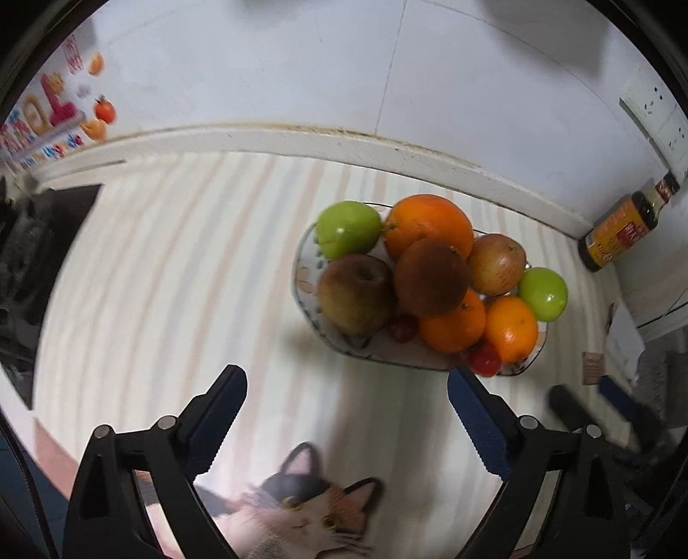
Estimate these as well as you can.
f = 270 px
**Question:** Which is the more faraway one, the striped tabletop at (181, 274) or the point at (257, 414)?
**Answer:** Of the pair the striped tabletop at (181, 274) and the point at (257, 414), the one farther out is the striped tabletop at (181, 274).

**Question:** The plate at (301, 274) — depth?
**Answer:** The distance from the camera to the plate at (301, 274) is 22.2 cm.

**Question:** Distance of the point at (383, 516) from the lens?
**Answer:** The depth of the point at (383, 516) is 17.1 cm.

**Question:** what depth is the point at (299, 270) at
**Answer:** The distance from the camera to the point at (299, 270) is 22.2 cm.

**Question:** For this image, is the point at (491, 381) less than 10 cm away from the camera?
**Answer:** no

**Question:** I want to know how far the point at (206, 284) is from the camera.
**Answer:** In this image, the depth of the point at (206, 284) is roughly 23.6 cm.

